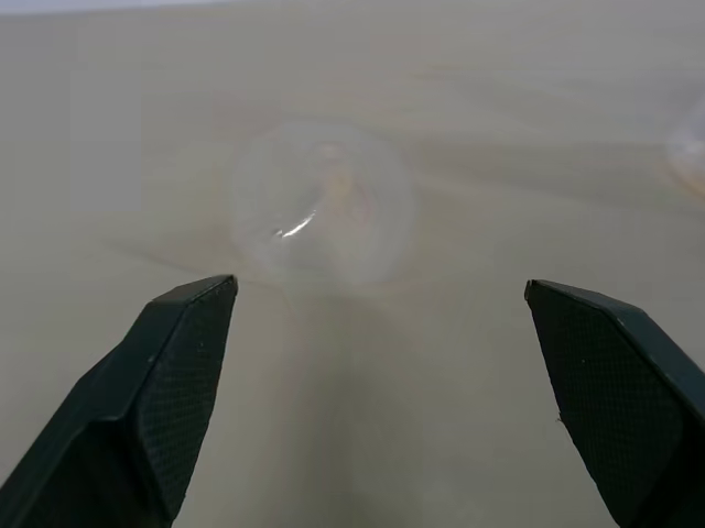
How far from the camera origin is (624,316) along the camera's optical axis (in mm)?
72

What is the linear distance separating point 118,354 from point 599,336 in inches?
3.03

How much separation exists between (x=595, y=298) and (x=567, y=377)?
16mm

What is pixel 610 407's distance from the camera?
0.069 meters

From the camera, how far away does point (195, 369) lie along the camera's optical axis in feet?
0.246

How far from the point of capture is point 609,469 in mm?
70

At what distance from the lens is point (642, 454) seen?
2.49 inches

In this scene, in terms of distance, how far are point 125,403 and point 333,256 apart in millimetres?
112

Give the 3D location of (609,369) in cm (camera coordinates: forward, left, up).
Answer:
(7.0, -4.2, -1.7)

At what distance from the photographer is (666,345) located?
66 millimetres

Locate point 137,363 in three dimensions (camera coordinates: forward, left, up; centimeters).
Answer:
(6.1, 3.0, -1.4)

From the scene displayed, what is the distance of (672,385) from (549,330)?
0.103ft

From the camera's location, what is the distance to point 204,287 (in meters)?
0.084

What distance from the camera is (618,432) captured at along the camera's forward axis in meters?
0.068

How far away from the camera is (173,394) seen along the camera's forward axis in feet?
0.217

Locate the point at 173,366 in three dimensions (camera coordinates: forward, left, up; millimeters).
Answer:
(66, 27, -15)
